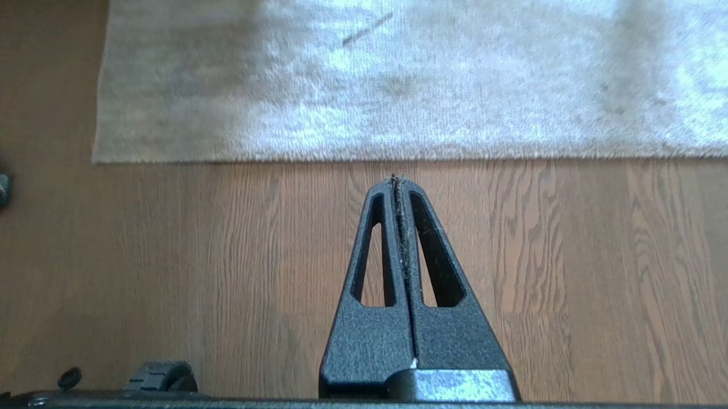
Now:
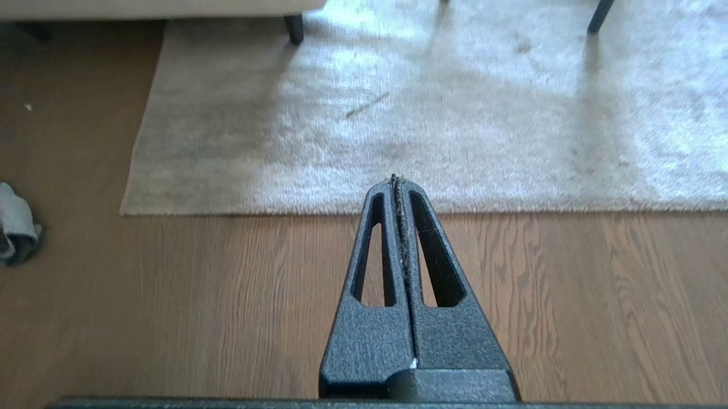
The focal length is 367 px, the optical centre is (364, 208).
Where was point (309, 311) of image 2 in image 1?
[306, 266]
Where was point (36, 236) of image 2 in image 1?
[3, 188]
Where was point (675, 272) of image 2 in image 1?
[700, 224]
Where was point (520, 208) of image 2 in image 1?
[537, 154]
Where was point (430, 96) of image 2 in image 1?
[440, 18]
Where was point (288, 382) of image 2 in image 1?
[286, 338]
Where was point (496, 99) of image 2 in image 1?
[519, 22]
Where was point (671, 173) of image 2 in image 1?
[713, 113]
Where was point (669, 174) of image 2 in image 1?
[711, 113]
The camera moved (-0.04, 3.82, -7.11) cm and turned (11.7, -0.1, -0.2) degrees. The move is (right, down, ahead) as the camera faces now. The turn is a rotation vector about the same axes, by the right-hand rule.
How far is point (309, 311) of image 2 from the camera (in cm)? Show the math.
Match in image 1: (306, 266)
Lens distortion: small
Without the rotation = (306, 266) rotated by (-11.7, 0.1, 0.2) degrees = (303, 346)
Shift in y = 346 - 311 = 35 px
Pixels from centre = 346 - 208 = 138 px
Depth = (focal length * move down - pixels from centre * move ahead) / shift = (367 * 3.82 - 138 * (-7.11)) / 35 = (1401.94 - (-981.18)) / 35 = 2383.12 / 35 = 68.1 cm
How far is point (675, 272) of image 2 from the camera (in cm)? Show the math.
Match in image 1: (700, 224)
Lens distortion: small
Without the rotation = (700, 224) rotated by (-11.7, 0.1, 0.2) degrees = (711, 302)
Shift in x = 711 - 675 = 36 px
Pixels from centre = 711 - 364 = 347 px
Depth = (focal length * move right - pixels from centre * move ahead) / shift = (367 * (-0.04) - 347 * (-7.11)) / 36 = (-14.68 - (-2467.17)) / 36 = 2452.49 / 36 = 68.1 cm
